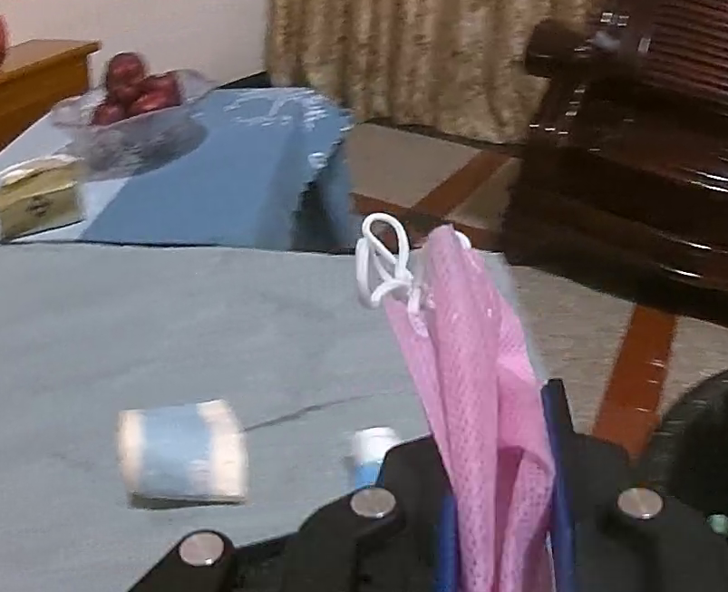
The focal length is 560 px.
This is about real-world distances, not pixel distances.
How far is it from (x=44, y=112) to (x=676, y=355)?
66.12 inches

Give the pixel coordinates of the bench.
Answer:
(3, 377)

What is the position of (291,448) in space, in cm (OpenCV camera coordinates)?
(-5.1, 9.9, 35.9)

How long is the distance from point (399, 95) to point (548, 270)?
1213mm

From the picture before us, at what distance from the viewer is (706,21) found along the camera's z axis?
133.1cm

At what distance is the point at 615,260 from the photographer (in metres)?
1.254

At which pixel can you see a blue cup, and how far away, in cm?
(184, 465), 30.7 cm

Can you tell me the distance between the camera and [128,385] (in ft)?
1.330

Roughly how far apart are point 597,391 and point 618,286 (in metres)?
0.416

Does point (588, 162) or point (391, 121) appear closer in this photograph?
point (588, 162)

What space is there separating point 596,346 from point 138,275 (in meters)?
0.987

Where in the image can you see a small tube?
(374,454)

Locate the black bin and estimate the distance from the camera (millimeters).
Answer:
(719,422), 340 millimeters

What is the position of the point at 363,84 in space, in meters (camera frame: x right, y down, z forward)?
(-0.033, -0.908, 2.313)

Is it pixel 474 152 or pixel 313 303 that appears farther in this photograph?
pixel 474 152

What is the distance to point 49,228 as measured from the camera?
60.0 cm

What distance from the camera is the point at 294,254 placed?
1.767 feet

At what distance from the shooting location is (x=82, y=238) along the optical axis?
586mm

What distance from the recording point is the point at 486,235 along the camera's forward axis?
1.557 m

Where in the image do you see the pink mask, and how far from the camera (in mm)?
(492, 441), 92 mm

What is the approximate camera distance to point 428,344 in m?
0.105

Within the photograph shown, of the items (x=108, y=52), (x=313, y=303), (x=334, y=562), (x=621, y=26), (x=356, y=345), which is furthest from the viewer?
(x=108, y=52)
